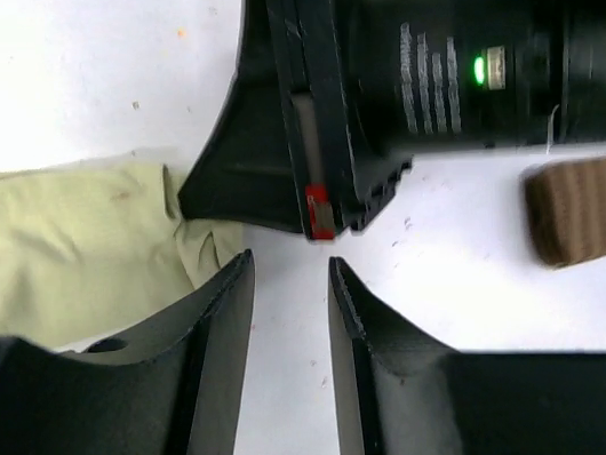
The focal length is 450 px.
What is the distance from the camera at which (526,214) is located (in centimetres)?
32.9

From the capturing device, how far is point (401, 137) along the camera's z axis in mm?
141

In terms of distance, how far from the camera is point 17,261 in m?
0.193

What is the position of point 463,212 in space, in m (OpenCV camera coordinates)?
(0.109, -0.011, 0.302)

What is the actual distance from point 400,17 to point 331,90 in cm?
2.9

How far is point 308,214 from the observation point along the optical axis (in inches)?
5.98

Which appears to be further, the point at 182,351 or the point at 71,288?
the point at 71,288

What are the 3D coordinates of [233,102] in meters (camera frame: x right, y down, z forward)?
(-0.027, -0.049, 0.173)

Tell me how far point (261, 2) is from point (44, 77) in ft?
0.366

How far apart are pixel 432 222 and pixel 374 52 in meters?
0.178

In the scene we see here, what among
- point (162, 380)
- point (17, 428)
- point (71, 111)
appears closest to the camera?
point (17, 428)

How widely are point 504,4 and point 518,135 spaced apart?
0.036 metres

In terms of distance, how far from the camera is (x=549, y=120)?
120mm

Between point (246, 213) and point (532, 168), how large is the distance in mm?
243

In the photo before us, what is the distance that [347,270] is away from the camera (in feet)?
0.424

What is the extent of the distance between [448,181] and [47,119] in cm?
23.3

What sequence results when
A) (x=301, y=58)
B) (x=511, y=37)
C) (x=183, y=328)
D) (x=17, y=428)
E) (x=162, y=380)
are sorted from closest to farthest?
1. (x=17, y=428)
2. (x=162, y=380)
3. (x=183, y=328)
4. (x=511, y=37)
5. (x=301, y=58)

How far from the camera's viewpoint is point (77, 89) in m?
0.200

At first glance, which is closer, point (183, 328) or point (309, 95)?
point (183, 328)

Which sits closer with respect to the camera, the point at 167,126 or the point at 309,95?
the point at 309,95

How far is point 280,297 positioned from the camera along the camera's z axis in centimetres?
24.6

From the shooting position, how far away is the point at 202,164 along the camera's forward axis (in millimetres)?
198

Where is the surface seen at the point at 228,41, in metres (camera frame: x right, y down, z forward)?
(-0.039, -0.097, 0.229)
